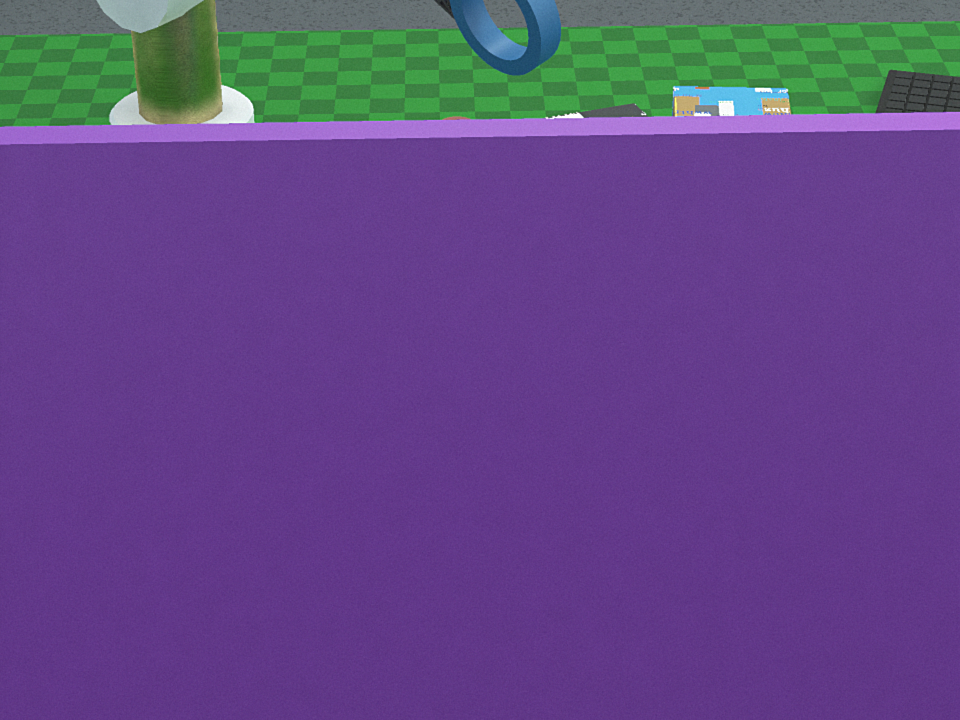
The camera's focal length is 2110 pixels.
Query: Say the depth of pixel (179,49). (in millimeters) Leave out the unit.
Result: 1947
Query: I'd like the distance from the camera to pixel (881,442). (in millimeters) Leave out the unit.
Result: 1110
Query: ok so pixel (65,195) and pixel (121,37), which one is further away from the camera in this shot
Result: pixel (121,37)
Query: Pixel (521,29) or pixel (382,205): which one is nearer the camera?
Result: pixel (382,205)
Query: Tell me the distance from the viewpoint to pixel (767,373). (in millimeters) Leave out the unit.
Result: 1086
